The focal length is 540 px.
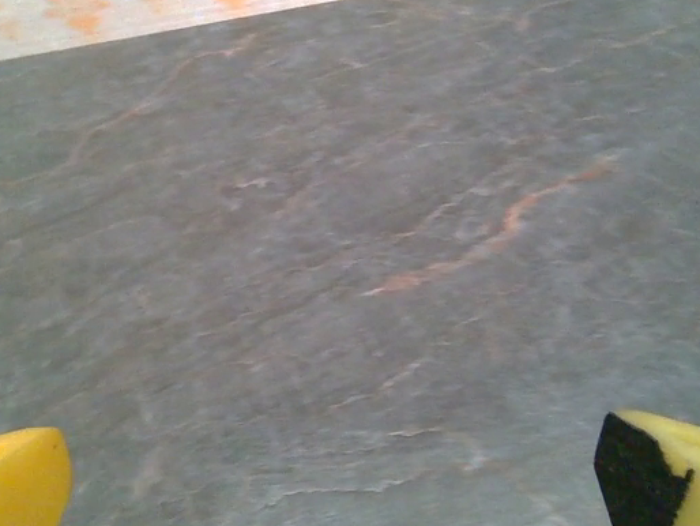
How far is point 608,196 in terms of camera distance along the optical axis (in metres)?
0.321

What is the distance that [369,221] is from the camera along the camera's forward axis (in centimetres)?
33.2

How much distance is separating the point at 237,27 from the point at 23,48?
0.213 metres

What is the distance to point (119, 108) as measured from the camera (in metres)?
0.430

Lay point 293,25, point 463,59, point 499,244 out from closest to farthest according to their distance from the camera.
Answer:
point 499,244, point 463,59, point 293,25

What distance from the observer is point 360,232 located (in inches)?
12.92

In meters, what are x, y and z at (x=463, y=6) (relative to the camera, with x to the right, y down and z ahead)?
(0.097, -0.220, 0.453)

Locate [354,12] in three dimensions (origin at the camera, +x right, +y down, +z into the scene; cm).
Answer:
(0.4, -22.2, 46.6)

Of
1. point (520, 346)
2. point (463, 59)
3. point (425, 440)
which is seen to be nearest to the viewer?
point (425, 440)

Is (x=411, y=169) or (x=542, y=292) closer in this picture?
(x=542, y=292)

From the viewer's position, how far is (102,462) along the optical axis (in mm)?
265

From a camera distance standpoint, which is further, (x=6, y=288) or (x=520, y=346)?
(x=6, y=288)

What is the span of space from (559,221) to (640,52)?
17.4 cm

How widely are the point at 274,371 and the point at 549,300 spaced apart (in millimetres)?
150

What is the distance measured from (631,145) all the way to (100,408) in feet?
1.153

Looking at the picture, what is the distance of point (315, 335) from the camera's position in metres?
0.292

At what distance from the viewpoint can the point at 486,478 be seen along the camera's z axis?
243 mm

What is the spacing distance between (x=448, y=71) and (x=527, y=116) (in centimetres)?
7.5

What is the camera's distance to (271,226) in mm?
338

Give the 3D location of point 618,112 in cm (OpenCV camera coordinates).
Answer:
(17.9, -10.0, 36.0)

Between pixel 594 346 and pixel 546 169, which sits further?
pixel 546 169

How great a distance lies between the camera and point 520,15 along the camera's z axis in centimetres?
43.4

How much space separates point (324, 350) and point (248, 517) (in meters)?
0.087
